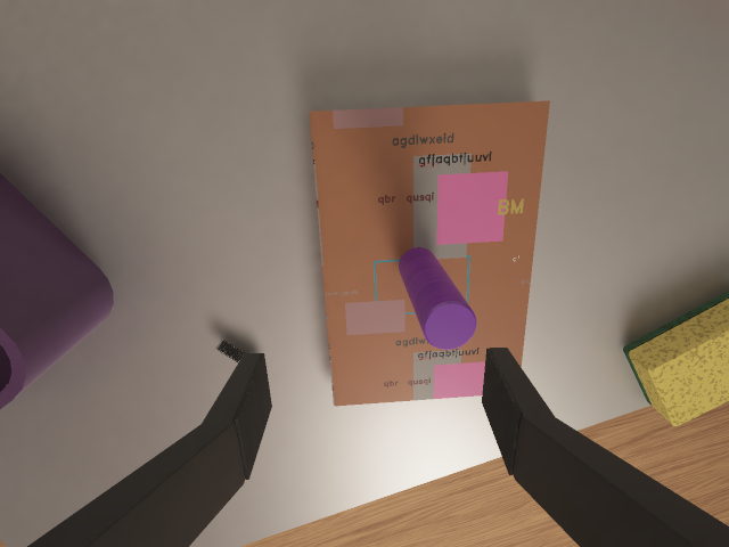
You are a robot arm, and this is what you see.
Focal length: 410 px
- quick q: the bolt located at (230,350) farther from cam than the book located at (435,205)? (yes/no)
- Yes
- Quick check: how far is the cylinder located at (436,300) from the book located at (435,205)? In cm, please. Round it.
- Best guess: 9 cm.
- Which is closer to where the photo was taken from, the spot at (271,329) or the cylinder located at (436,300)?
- That's the cylinder located at (436,300).
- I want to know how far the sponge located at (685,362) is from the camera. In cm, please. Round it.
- 31 cm from the camera.
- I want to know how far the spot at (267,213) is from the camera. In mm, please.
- It's 282 mm away.
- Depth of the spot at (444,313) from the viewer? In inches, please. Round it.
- Close to 8 in.
